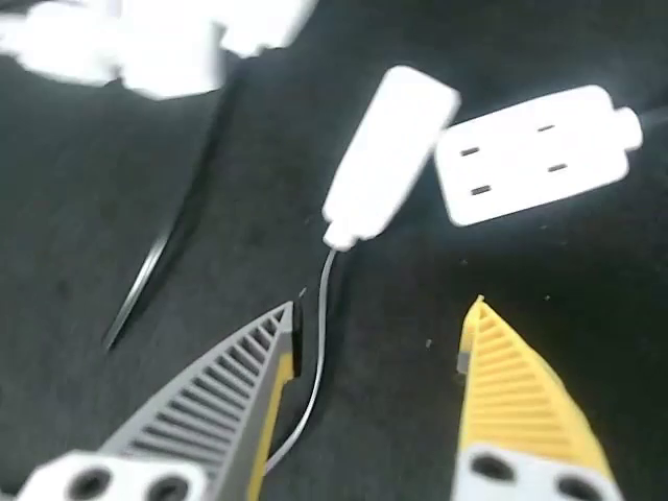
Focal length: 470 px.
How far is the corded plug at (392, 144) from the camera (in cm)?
14.9
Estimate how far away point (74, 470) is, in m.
0.072
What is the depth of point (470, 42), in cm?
16.4
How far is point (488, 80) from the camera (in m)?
0.161
